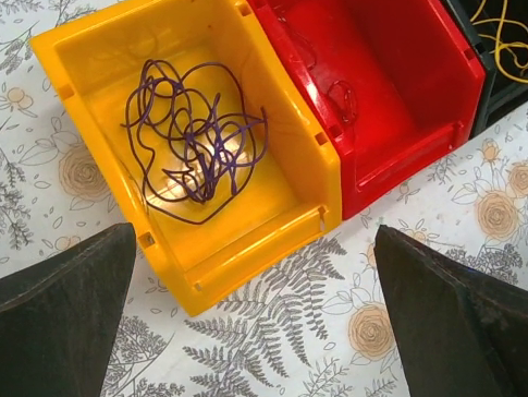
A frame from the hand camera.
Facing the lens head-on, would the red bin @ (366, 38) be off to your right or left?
left
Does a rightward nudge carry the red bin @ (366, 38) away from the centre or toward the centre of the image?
away from the centre
